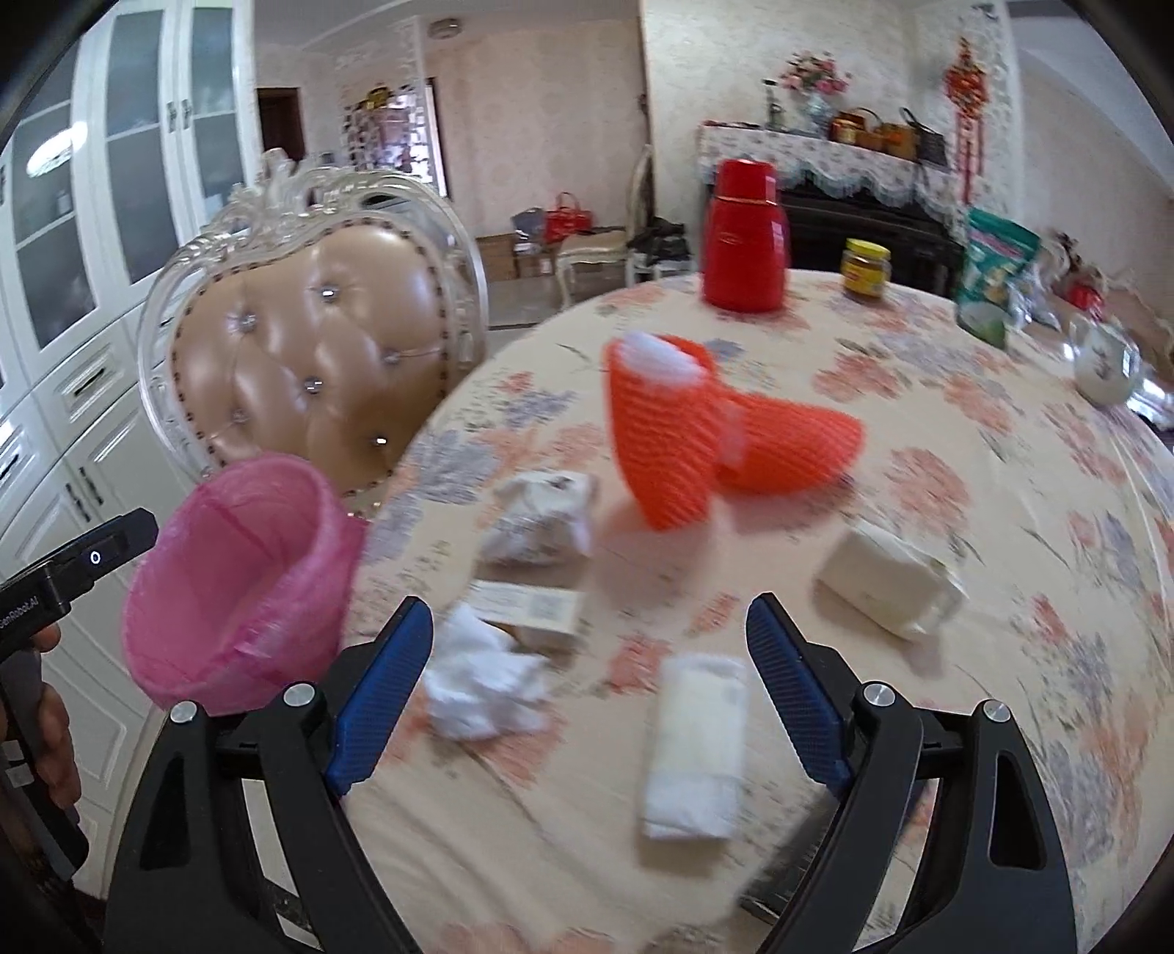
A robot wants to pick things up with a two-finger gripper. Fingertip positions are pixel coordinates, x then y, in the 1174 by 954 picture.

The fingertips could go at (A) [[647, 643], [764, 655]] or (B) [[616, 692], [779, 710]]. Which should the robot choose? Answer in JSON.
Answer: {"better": "B", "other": "slips"}

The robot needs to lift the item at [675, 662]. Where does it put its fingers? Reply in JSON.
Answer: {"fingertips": [[630, 746], [759, 754]]}

